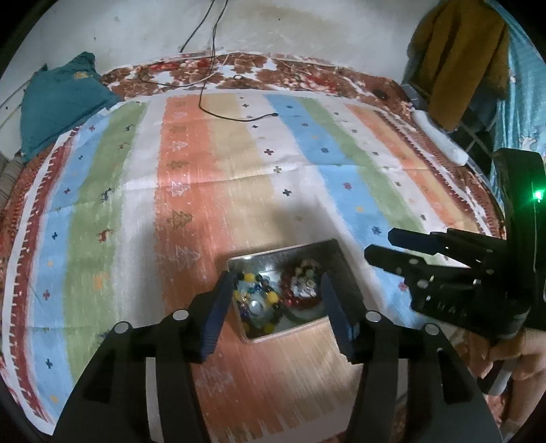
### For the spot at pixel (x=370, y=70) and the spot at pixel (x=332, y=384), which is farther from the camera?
the spot at pixel (x=370, y=70)

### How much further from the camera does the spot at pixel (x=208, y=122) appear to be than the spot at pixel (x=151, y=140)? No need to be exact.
3in

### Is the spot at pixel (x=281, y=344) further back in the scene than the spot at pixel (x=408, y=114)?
no

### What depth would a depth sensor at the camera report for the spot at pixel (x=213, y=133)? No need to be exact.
17in

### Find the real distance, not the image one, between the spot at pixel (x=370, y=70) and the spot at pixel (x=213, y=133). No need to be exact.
44in

